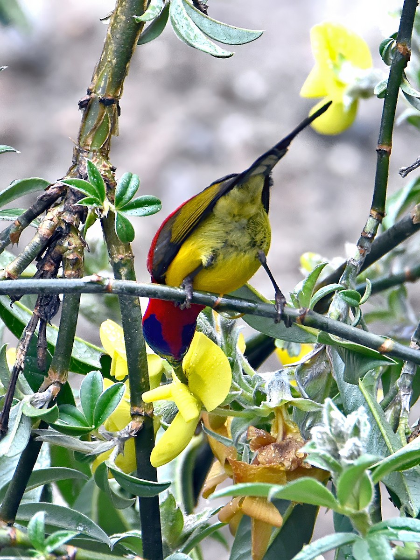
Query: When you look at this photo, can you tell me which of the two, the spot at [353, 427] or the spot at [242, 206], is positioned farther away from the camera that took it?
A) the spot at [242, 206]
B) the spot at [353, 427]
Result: A)
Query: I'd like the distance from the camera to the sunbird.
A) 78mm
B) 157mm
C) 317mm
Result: C)
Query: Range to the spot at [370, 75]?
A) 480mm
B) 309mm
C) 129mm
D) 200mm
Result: B)
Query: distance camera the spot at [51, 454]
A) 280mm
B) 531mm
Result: A)
